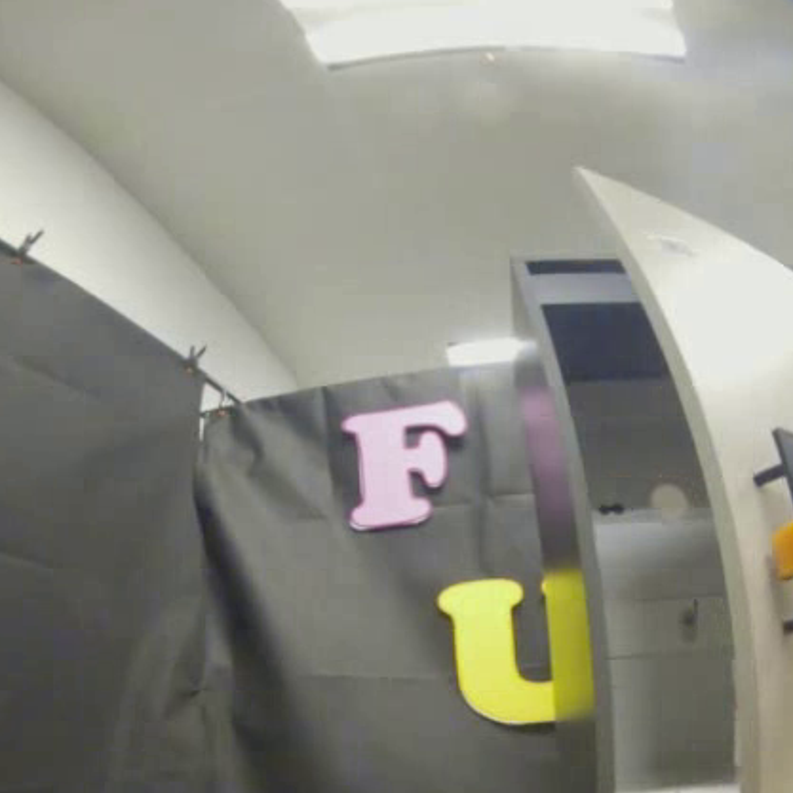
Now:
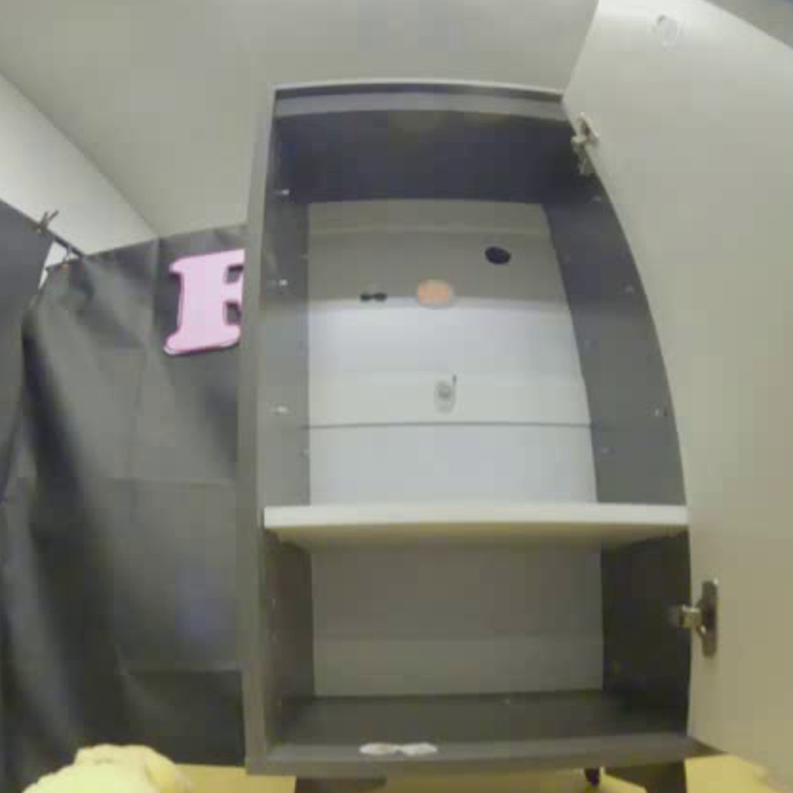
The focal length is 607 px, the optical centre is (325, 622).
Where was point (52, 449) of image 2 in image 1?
[246, 636]
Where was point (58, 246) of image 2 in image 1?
[210, 389]
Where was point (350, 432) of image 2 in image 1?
hidden
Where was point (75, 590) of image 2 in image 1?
[285, 782]
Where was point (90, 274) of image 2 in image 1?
[254, 427]
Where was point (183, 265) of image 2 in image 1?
[356, 423]
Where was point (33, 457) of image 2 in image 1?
[226, 643]
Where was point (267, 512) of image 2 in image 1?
out of view
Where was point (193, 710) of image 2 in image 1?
out of view
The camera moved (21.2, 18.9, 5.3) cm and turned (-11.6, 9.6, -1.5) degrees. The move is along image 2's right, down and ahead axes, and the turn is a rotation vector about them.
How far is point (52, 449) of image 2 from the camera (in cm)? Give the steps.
Match in image 1: (246, 636)
Lens distortion: too large to triangulate
Estimated depth ≈ 114.6 cm
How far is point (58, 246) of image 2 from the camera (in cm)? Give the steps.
Match in image 1: (210, 389)
Lens distortion: too large to triangulate
Estimated depth ≈ 133.4 cm
